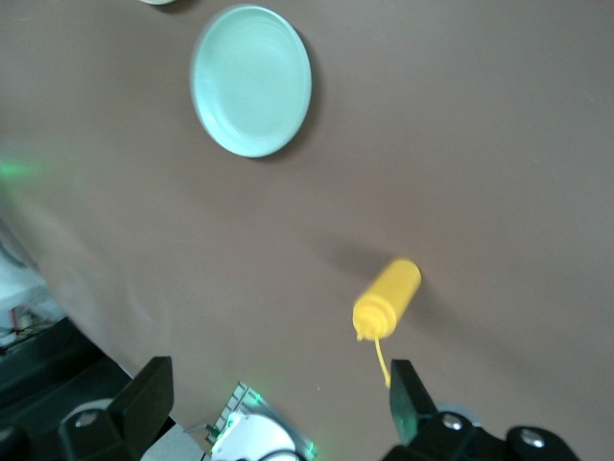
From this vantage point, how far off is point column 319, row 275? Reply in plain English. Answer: Around 22.6 in.
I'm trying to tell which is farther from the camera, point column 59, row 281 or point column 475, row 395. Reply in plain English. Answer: It would be point column 59, row 281.
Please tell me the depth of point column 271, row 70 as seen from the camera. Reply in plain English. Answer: About 20.3 in from the camera.
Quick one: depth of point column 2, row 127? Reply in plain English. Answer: 35.0 in.
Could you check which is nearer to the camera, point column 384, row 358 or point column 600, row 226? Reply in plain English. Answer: The nearer one is point column 600, row 226.
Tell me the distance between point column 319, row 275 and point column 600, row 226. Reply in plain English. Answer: 13.9 in or so.
